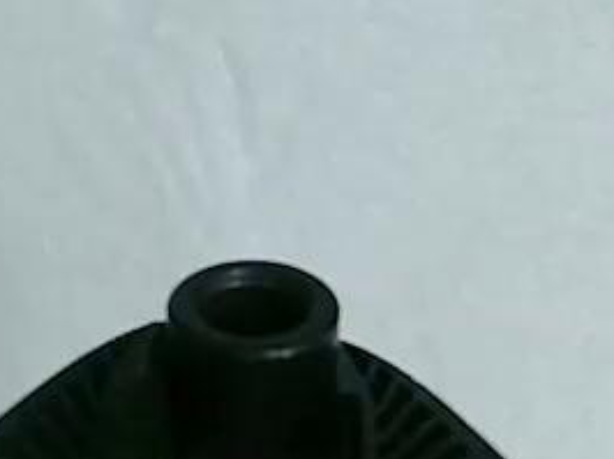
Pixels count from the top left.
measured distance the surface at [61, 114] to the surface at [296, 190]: 2.2 in
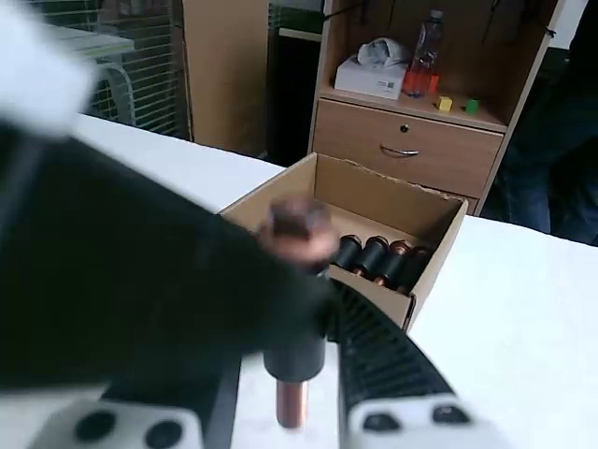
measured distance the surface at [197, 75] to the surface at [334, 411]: 43.4 in
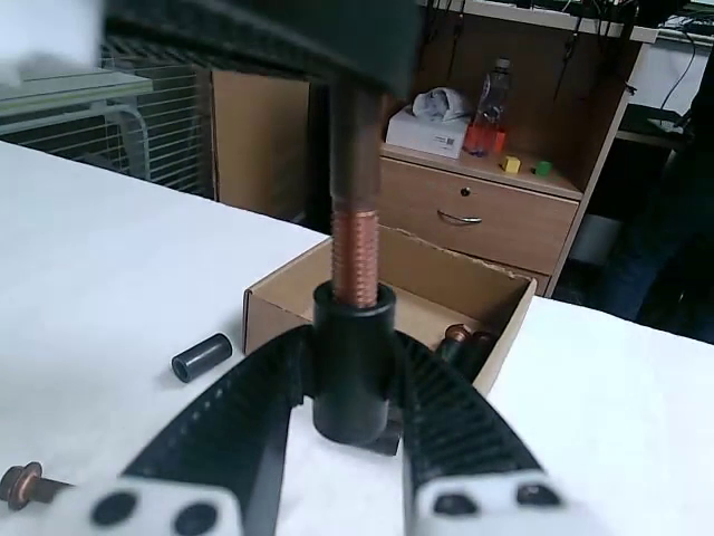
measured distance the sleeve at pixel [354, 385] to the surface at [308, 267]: 9.9 in
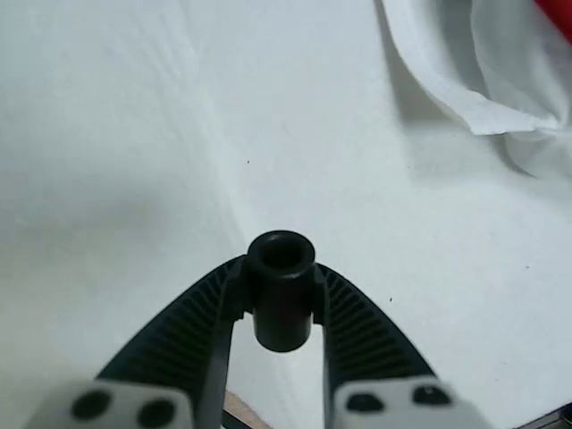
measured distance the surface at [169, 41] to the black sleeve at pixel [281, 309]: 5.9 in
